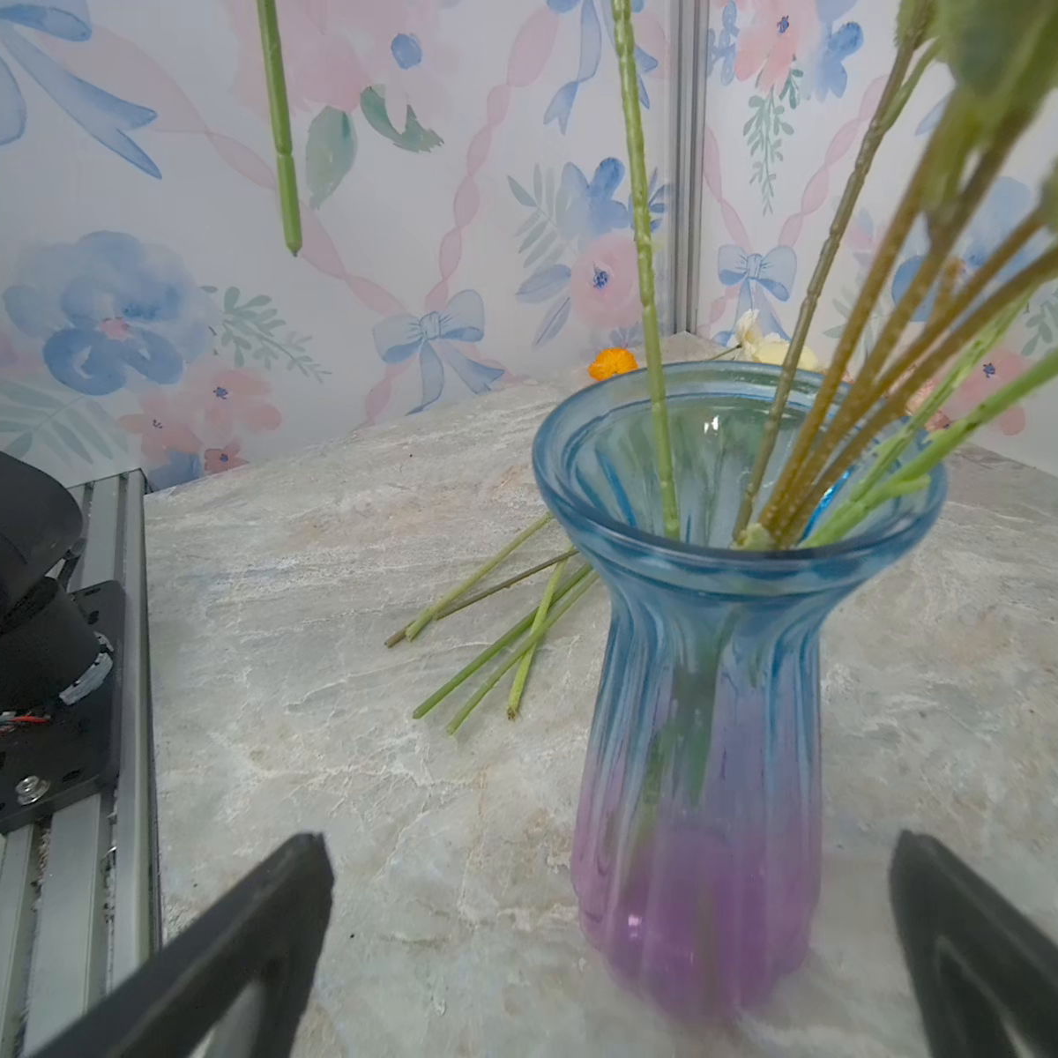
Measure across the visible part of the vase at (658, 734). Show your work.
Physical size ≈ 23.4 cm
Edge pixels: (595, 946), (770, 366)
Size in the image = sqrt((770 - 595)^2 + (946 - 366)^2) = 606 px
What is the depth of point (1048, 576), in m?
0.435
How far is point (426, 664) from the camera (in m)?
0.397
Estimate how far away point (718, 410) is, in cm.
18.9
